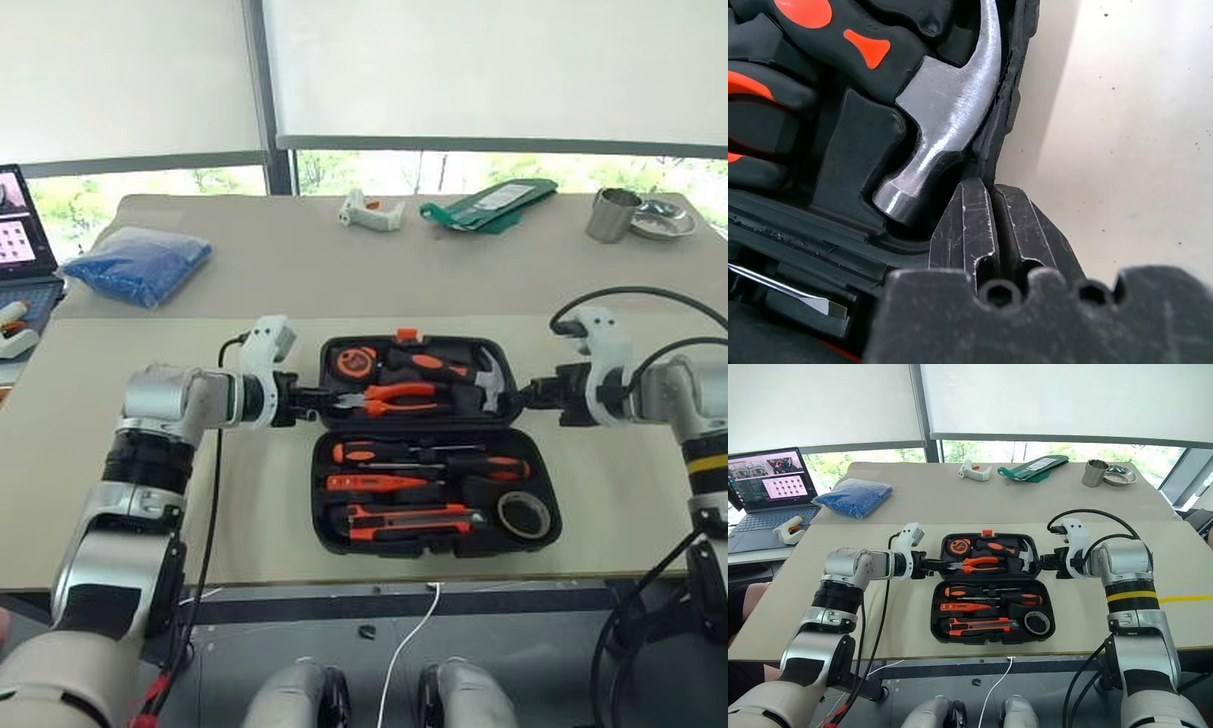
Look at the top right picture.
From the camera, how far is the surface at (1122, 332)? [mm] 44 millimetres
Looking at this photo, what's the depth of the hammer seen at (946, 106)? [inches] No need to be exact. 4 inches
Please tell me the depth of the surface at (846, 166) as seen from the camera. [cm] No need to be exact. 12 centimetres
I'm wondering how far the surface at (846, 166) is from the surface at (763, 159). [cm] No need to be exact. 4 centimetres
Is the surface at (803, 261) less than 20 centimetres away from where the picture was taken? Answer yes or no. Yes
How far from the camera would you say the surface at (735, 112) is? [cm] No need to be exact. 13 centimetres
